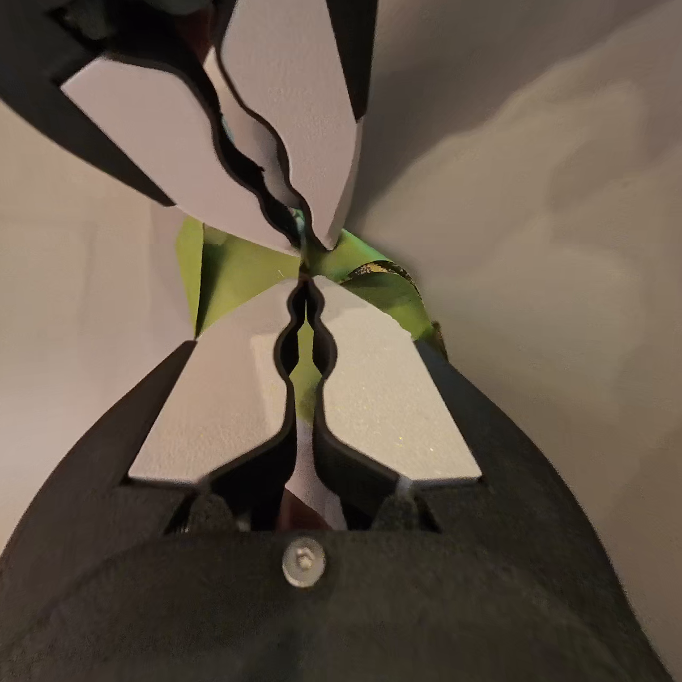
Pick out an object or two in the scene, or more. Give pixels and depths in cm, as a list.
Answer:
- green paper (237, 272): 16.1 cm

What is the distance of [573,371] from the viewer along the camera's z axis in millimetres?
131

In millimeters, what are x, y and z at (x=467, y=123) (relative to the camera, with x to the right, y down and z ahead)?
(48, -85, 137)

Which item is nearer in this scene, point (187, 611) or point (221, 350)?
point (187, 611)

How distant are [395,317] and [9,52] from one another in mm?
129

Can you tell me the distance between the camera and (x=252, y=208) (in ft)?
0.37

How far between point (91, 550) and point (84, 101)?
0.09 m

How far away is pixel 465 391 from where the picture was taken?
0.08 meters

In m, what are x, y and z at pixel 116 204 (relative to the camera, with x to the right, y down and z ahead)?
(-0.123, -0.075, 0.180)

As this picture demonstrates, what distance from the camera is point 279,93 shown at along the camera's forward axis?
0.09 m

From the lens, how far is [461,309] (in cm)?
13.9

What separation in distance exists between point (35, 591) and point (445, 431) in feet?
0.23

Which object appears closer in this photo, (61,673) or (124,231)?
(61,673)

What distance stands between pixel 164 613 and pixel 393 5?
8.12 inches

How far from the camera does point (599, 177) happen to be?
5.03 inches

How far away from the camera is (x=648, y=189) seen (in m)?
0.12

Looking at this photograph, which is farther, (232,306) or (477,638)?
(232,306)

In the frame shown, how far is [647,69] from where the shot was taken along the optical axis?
4.87 inches
